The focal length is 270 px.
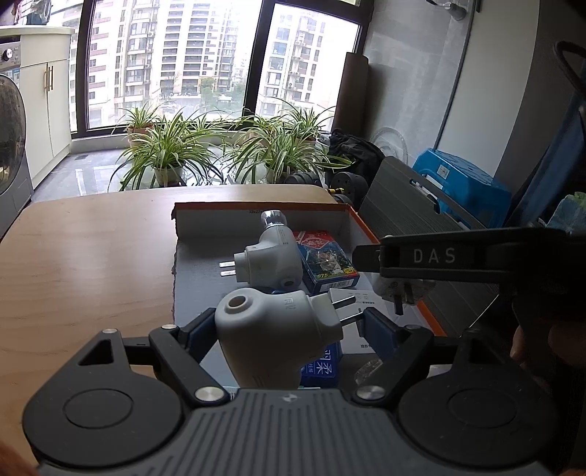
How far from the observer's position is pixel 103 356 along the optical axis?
0.245ft

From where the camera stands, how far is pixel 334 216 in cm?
35.2

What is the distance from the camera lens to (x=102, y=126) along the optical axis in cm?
137.5

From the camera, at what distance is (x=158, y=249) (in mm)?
294

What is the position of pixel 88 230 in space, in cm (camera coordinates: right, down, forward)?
(-27.1, -2.6, 29.4)

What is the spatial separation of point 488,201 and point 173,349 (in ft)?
2.77

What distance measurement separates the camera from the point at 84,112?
124.1cm

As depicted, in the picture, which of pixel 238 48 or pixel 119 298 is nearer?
pixel 119 298

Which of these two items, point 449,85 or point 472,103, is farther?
point 449,85

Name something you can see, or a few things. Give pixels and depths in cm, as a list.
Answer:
- open box (351, 214): 34.7 cm
- desk (84, 249): 26.7 cm

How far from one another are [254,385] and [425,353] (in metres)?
0.08

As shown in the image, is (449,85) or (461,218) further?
(449,85)

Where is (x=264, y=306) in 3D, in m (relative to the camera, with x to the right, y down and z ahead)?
(-0.012, 0.025, 0.120)

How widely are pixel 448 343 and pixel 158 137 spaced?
3.933 ft

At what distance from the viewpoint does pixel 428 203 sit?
0.69 meters

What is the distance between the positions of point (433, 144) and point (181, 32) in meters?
1.58

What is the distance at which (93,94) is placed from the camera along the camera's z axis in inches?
48.00

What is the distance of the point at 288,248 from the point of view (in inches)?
10.01
